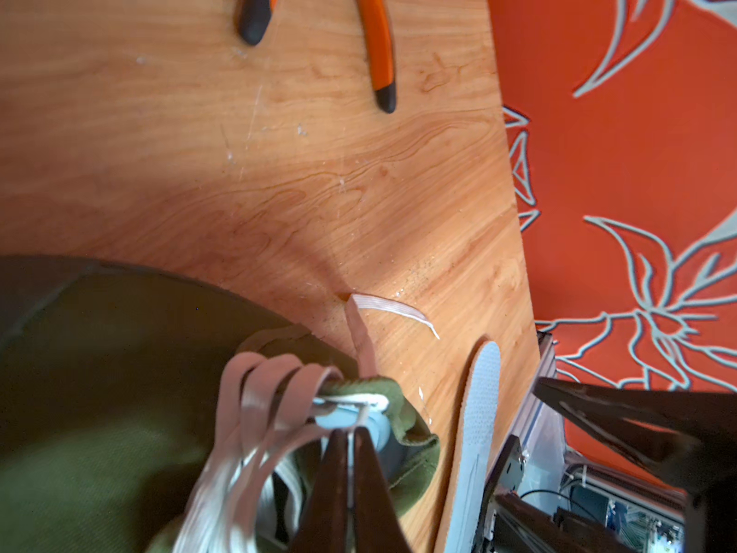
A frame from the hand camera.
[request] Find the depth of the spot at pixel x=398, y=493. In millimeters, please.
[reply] 159 mm.
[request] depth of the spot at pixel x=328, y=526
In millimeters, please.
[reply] 62 mm.
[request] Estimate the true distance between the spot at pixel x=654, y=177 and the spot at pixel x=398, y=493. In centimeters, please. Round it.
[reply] 49 cm.
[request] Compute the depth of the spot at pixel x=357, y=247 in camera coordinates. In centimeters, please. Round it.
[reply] 23 cm.
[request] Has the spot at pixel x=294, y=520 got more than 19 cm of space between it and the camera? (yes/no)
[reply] No.
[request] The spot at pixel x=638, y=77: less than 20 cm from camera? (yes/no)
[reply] No.
